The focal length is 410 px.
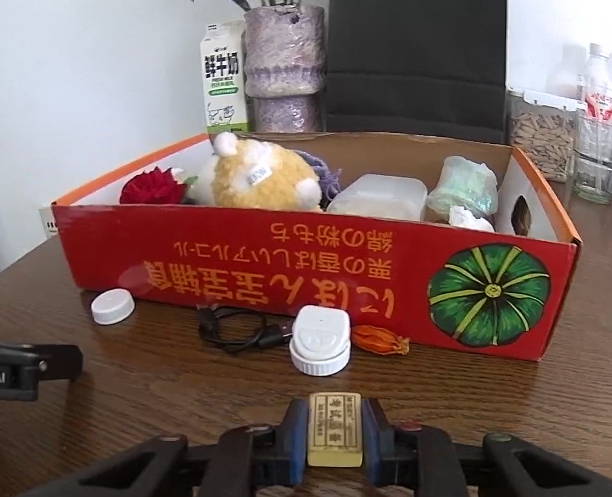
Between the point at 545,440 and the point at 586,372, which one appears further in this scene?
the point at 586,372

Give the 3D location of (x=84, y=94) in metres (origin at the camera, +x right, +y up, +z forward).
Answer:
(-0.562, 0.411, 0.883)

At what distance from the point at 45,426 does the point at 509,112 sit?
2.018ft

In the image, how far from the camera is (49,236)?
116.1cm

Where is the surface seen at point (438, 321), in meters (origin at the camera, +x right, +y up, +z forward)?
(0.067, -0.036, 0.197)

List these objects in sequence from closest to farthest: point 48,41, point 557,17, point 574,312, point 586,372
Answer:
point 586,372, point 574,312, point 557,17, point 48,41

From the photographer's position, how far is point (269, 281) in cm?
21.9

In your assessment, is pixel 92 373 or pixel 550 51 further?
pixel 550 51

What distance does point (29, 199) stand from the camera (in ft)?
3.72

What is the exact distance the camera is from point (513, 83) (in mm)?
569

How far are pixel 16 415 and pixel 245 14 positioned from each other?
2.026 feet

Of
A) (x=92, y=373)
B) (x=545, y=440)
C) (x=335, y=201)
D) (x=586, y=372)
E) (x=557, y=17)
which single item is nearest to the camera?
(x=545, y=440)

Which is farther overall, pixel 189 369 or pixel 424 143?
pixel 424 143

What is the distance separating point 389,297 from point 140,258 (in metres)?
0.15

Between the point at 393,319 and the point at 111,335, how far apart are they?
17.3 cm

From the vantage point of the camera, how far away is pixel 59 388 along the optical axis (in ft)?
0.63

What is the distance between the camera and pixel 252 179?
20.2cm

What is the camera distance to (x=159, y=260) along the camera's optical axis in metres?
0.24

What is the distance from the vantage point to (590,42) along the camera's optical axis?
0.48m

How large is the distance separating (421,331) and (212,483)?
0.522ft

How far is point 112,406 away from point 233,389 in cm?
6.5

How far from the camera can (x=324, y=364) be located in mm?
190

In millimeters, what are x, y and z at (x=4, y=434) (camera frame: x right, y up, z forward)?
(-167, -91, 160)
